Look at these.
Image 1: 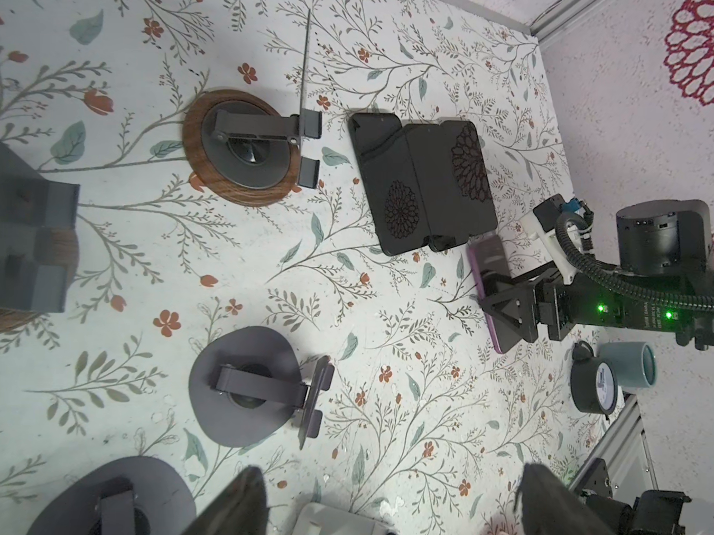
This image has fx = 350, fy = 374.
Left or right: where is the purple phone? right
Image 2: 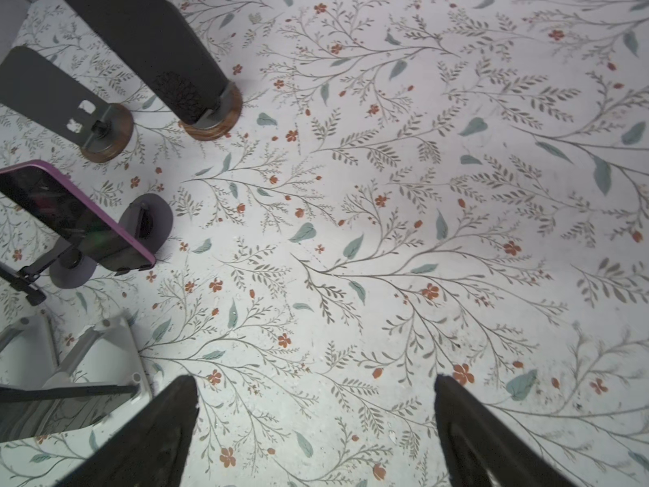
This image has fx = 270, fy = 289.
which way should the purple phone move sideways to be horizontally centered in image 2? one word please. right
